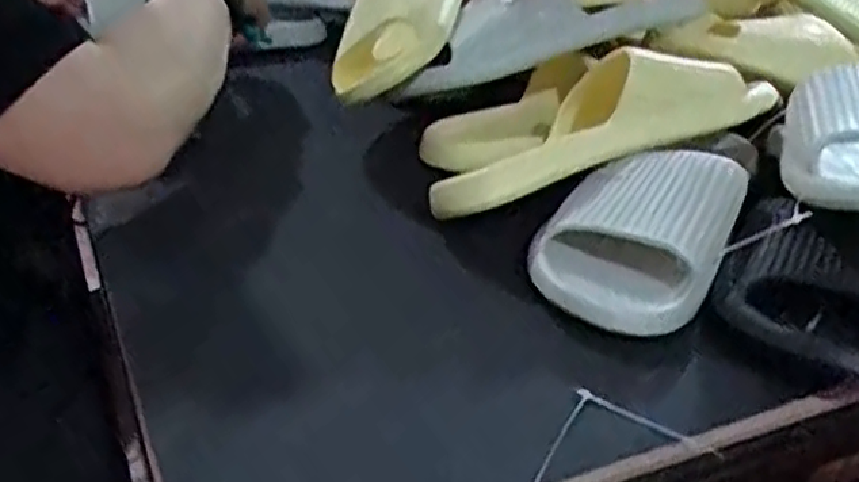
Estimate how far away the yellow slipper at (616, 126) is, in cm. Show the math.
Edges: (428, 201), (772, 84)
True span across the view ~ 25.1 cm
Span in pixels = sqrt((772 - 428)**2 + (201 - 84)**2) = 363 px
Focal length ~ 880 px
Distance = focal length * true span / span in pixels = 880 * 25.1 / 363 = 60.8 cm
